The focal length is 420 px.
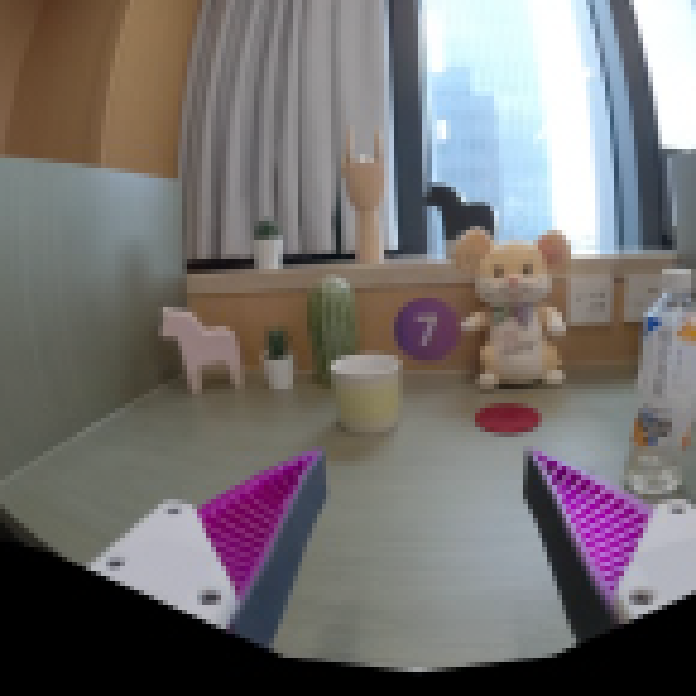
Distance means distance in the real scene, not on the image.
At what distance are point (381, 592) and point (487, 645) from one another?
9.1cm

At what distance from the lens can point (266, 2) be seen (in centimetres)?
92.9

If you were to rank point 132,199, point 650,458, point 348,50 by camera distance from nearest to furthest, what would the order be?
point 650,458, point 132,199, point 348,50

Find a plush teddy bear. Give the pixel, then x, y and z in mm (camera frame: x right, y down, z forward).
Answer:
[511,300], at (251, -72, 614)

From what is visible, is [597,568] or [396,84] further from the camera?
[396,84]

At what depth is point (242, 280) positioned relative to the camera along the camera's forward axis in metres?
0.818

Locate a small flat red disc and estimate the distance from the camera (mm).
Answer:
[506, 420], 527 mm

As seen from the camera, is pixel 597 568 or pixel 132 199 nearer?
pixel 597 568

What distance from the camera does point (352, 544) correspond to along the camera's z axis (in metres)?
0.333

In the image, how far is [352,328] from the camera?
71.1 cm

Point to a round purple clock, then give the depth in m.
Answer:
(424,328), 0.754 m

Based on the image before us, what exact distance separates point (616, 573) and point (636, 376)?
67.9 cm

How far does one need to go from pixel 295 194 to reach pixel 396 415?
704 millimetres

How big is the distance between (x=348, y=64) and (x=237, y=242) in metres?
0.569

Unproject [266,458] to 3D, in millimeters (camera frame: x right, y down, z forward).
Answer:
(-101, 134, 492)

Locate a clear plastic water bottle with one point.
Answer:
(669, 386)

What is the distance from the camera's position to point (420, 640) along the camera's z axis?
0.221 meters

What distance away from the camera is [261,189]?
3.381 feet

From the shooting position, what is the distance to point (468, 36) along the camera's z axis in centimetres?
109.5

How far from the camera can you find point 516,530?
31.8 cm

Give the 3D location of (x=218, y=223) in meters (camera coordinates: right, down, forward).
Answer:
(-0.355, -0.318, 1.051)
